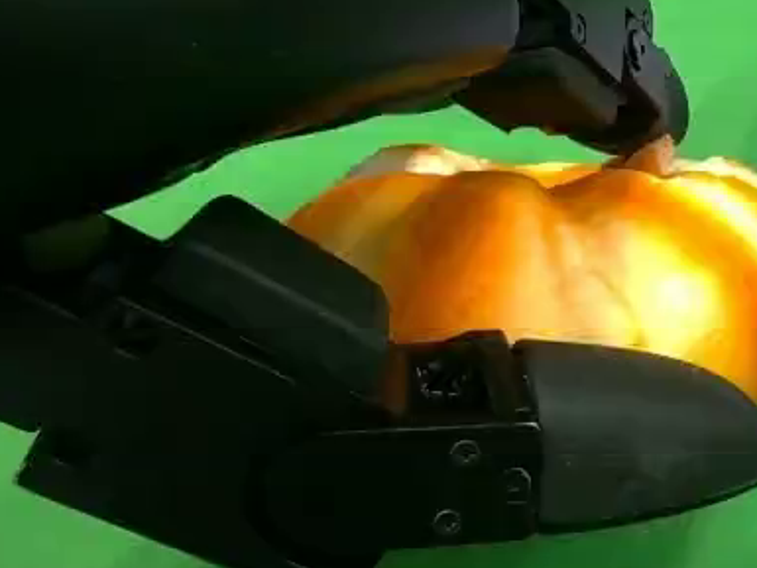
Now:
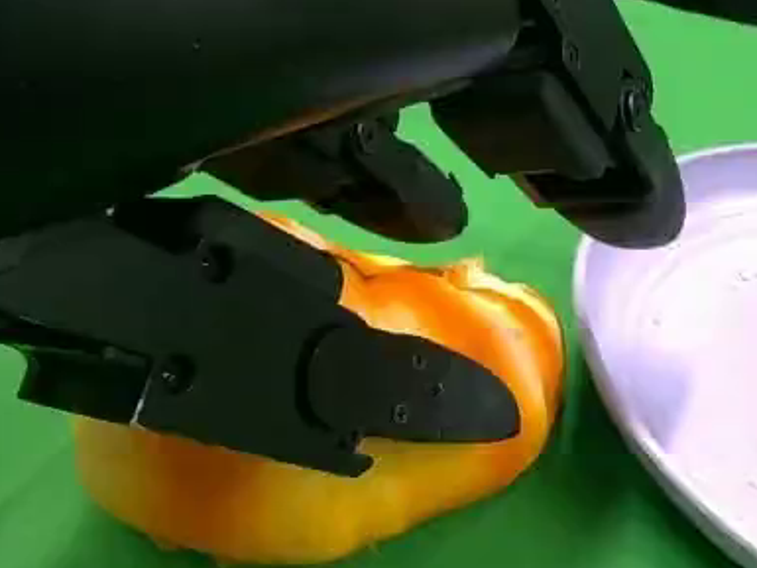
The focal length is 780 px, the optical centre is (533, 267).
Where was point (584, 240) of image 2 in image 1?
out of view
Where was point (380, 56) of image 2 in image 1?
on the gripper
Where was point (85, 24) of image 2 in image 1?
on the gripper
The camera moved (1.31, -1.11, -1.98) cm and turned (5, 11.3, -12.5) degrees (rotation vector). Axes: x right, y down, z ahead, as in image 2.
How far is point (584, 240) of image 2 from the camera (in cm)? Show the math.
Same point in image 1: out of view, so can't triangulate
Estimated depth ≈ 20.6 cm
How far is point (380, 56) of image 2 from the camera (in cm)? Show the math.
Same point in image 1: it moves with the camera, so can't triangulate
Estimated depth ≈ 7.4 cm
